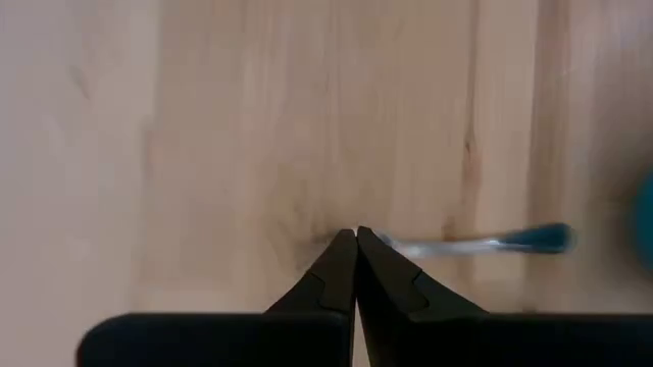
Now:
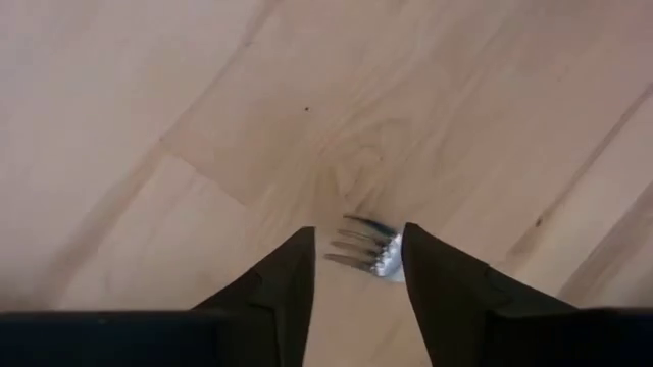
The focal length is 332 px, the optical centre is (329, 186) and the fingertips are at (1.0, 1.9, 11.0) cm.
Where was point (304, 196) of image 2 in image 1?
[265, 249]
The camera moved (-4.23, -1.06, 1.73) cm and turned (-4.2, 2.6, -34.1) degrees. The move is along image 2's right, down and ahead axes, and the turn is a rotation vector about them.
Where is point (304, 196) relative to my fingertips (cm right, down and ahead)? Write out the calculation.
In image 1: (265, 249)
Lens distortion: small
Without the rotation = (265, 249) rotated by (4.2, -2.6, 34.1) degrees = (233, 175)
Shift in x = 233 - 304 = -71 px
Pixels from centre = 233 - 329 = -96 px
Depth = (focal length * move right - pixels from centre * move ahead) / shift = (332 * (-4.23) - (-96) * 1.73) / (-71) = (-1404.36 - (-166.08)) / (-71) = -1238.28 / (-71) = 17.4 cm
Right of the camera = (x - centre x) * depth / focal length = (304 - 329) * 17.4 / 332 = -1.3 cm
Down from the camera = (y - centre y) * depth / focal length = (196 - 186) * 17.4 / 332 = 0.5 cm
From the fingertips = (right, down, depth) - fingertips = (-1.3, 0.5, 17.4) - (1.0, 1.9, 11.0) = (-2.3, -1.4, 6.4) cm
Between the fingers? no
